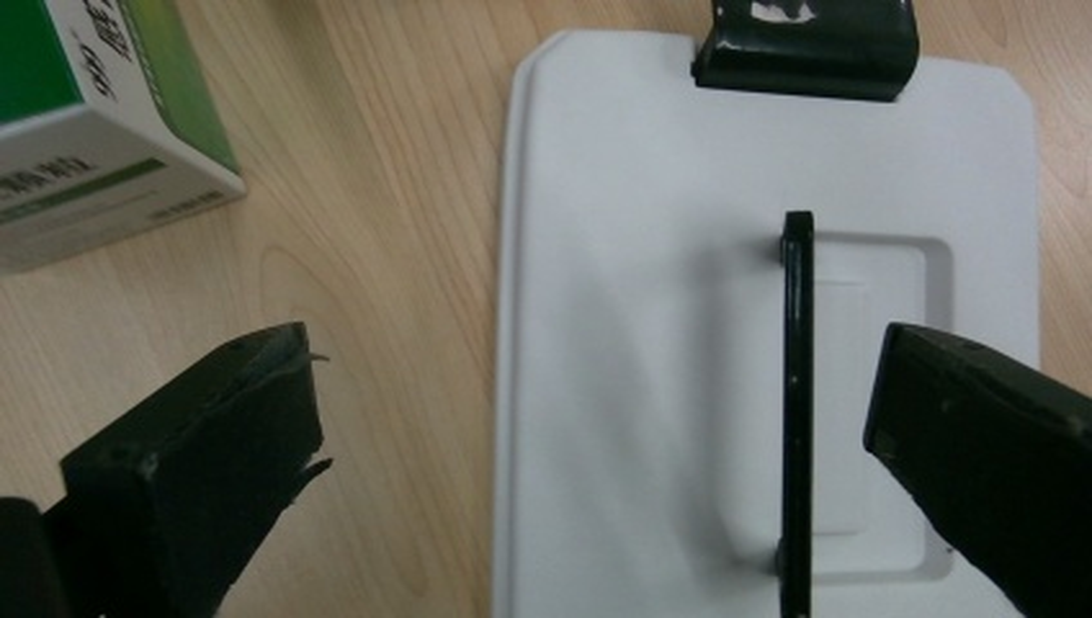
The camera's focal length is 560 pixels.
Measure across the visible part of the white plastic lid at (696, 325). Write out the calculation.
Real size ≈ 17.9 cm
Edges: (499, 323), (1040, 331)
Apparent size = √((1040 - 499)² + (331 - 323)²) = 541 px
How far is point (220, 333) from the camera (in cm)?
18.0
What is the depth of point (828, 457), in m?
0.175
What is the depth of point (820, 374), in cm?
17.7
